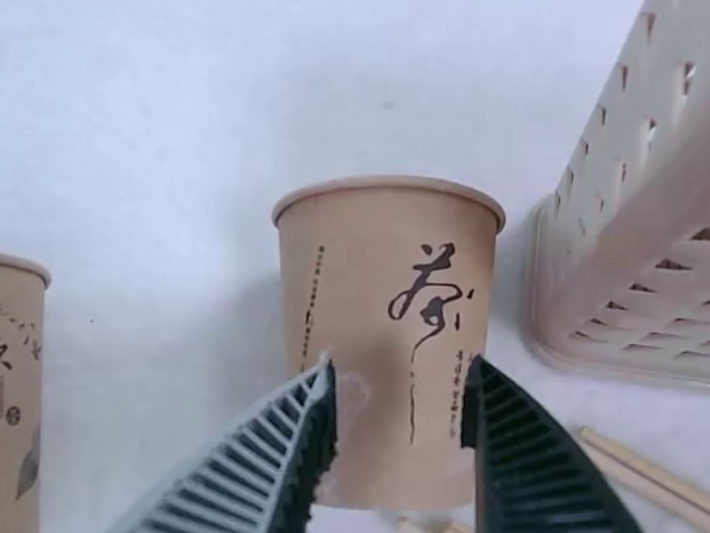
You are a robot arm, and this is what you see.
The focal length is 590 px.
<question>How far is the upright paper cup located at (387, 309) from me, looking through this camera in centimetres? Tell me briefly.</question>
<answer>About 13.8 centimeters from the camera.</answer>
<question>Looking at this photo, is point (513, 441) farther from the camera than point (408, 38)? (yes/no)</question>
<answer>no</answer>
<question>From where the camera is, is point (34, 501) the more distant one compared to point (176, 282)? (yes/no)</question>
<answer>no</answer>
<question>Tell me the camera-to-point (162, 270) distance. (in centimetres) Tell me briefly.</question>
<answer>I'd say 23.4 centimeters.</answer>
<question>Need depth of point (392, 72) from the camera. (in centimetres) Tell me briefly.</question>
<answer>Roughly 25.8 centimeters.</answer>
